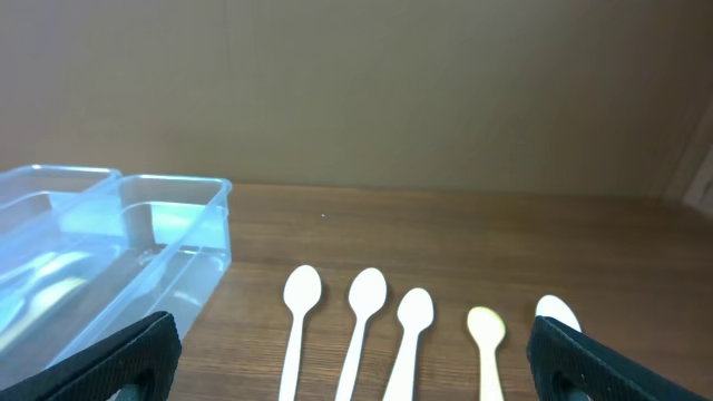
Lateral offset direction of the container @ (125, 257) relative to the TCP: left or right? -> From what I can see, left.
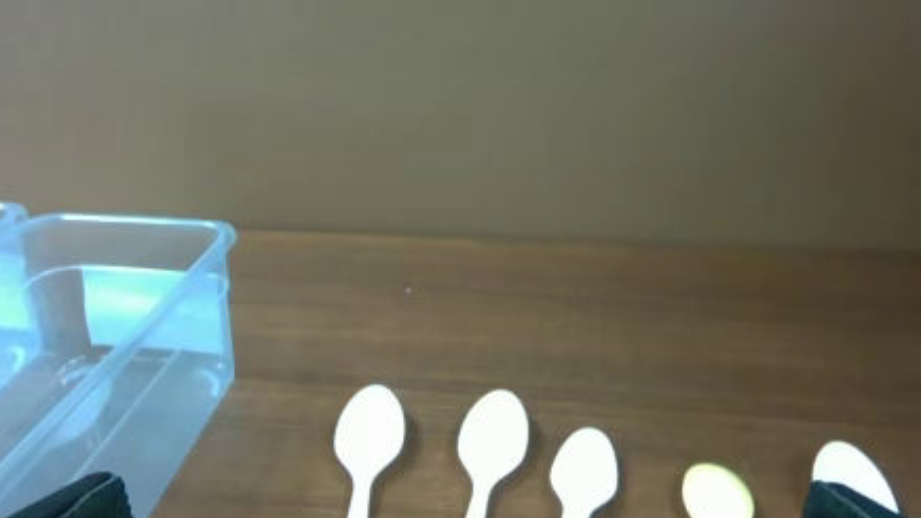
Lateral offset direction of the container @ (55, 360) relative to the TCP: left or right? -> From what I can see, left.
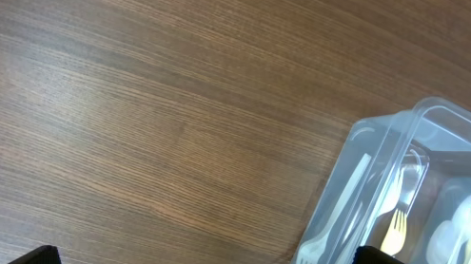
Lateral offset direction of the container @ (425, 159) relative to the TCP: left or right? -> From what I can see, right.
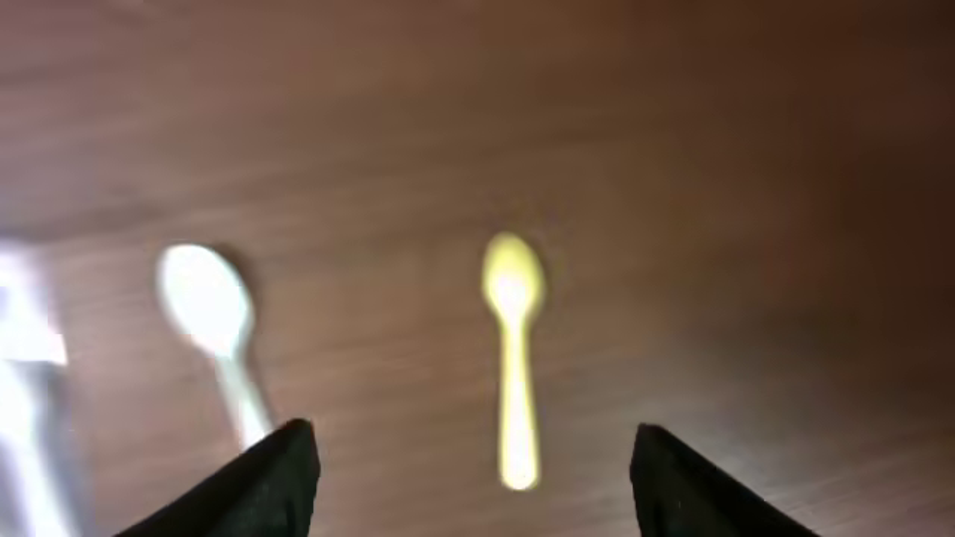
Lateral offset direction of the yellow spoon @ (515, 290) relative to the TCP: left or right? -> From what I can see, right.
